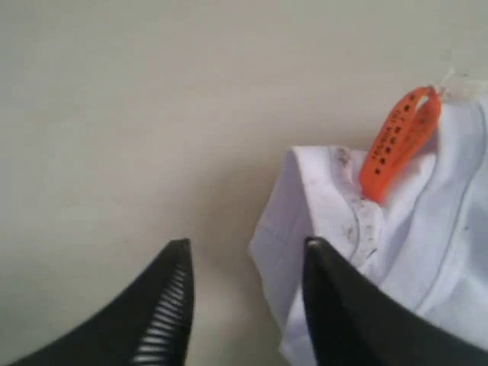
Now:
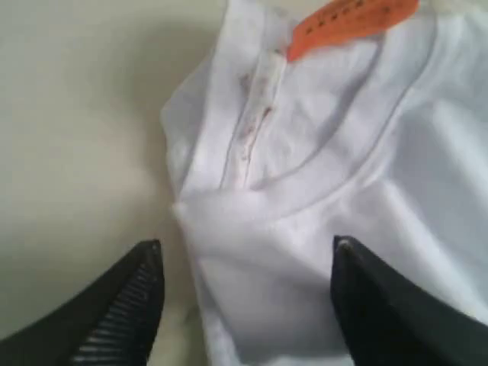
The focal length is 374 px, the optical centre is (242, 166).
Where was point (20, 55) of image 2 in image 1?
[143, 151]
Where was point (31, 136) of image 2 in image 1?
[164, 214]
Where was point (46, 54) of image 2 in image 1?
[163, 146]
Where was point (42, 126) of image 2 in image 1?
[171, 206]
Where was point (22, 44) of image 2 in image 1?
[143, 142]
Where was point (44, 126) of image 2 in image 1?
[173, 205]
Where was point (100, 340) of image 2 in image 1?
on the gripper
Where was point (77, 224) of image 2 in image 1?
[214, 282]
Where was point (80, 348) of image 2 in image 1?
on the gripper
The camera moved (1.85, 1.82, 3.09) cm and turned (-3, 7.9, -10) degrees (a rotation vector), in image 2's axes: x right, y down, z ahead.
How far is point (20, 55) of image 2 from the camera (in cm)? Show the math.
Match in image 1: (143, 151)
Lens distortion: small
Corrected for the turn = (143, 151) rotated by (3, -7.9, 10) degrees = (91, 108)
Parallax in x = 91 - 20 = 71 px
Pixels from centre = 91 - 242 = -151 px
Depth = (focal length * move right - pixels from centre * move ahead) / parallax = (374 * 1.85 - (-151) * 3.09) / 71 = (691.9 - (-466.59)) / 71 = 1158.49 / 71 = 16.3 cm
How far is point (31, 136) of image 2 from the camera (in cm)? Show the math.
Match in image 1: (164, 214)
Lens distortion: small
Corrected for the turn = (164, 214) rotated by (3, -7.9, 10) degrees = (103, 176)
Parallax in x = 103 - 31 = 72 px
Pixels from centre = 103 - 242 = -139 px
Depth = (focal length * move right - pixels from centre * move ahead) / parallax = (374 * 1.85 - (-139) * 3.09) / 72 = (691.9 - (-429.51)) / 72 = 1121.41 / 72 = 15.6 cm
